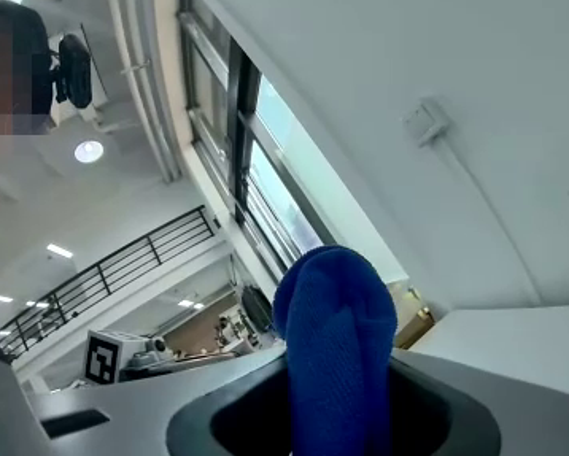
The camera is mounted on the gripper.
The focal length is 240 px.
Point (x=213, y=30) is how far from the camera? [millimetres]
2226 millimetres.
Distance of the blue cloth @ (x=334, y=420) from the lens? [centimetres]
7.0 centimetres.
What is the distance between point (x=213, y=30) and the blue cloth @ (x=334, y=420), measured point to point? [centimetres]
318.2 centimetres.
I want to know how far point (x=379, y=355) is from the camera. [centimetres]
8.1 centimetres.
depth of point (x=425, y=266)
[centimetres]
63.7 centimetres.
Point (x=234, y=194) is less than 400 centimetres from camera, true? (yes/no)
Yes.
